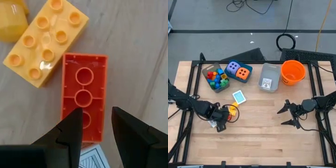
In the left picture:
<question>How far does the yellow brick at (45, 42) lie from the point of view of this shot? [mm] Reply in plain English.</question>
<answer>The yellow brick at (45, 42) lies at roughly 107 millimetres from the camera.</answer>
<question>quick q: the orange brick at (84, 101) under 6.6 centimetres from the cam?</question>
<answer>nope</answer>
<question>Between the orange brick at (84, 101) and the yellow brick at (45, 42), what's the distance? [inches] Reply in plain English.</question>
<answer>A string stretched from the orange brick at (84, 101) to the yellow brick at (45, 42) would measure 2.0 inches.</answer>
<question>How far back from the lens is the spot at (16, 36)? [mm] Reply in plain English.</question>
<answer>The spot at (16, 36) has a depth from the camera of 107 millimetres.</answer>
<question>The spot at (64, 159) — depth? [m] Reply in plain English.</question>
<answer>The distance between the lens and the spot at (64, 159) is 0.051 metres.</answer>
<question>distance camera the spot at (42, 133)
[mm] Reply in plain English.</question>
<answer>The depth of the spot at (42, 133) is 130 millimetres.</answer>
